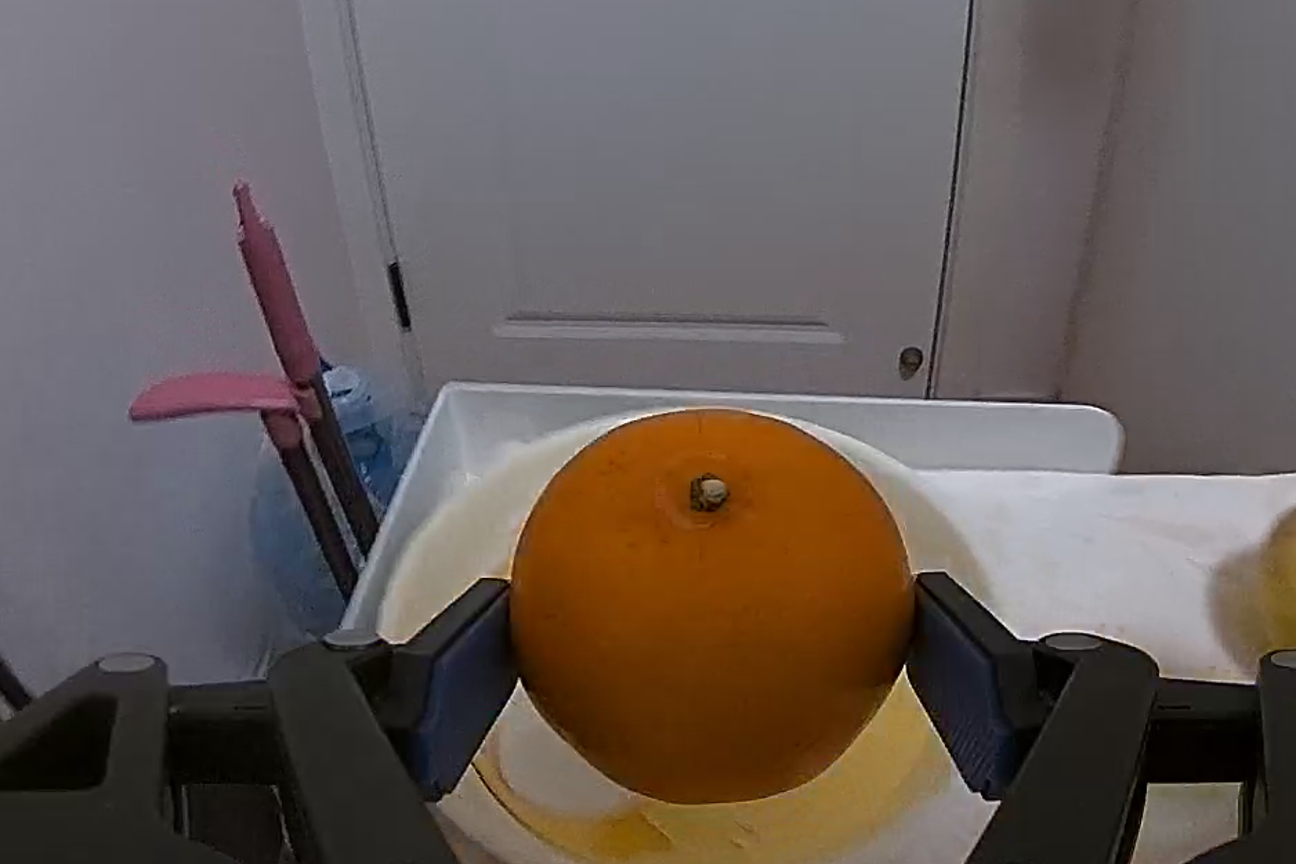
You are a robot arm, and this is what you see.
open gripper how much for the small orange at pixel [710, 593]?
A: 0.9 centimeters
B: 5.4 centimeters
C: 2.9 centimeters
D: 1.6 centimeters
B: 5.4 centimeters
